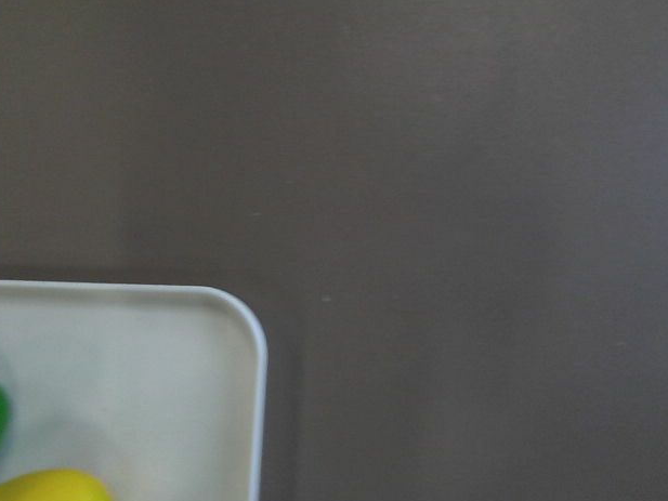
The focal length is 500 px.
> How far do you reckon the surface at (24, 337) is from the surface at (432, 39)?
around 26.0 cm
> How far do you reckon the surface at (547, 146) is from the surface at (426, 366)?
around 12.1 cm
> How far do you reckon the surface at (416, 159) is from the surface at (158, 401)?
around 17.7 cm
> Need depth of the surface at (416, 159) from the camera.
around 24.7 cm
> How far away from the viewer does the surface at (432, 39) sit?
around 24.9 cm
> How far back from the lens is the surface at (158, 401)?
around 25.3 cm
> What distance separates the surface at (426, 366) from the camera?
around 24.3 cm
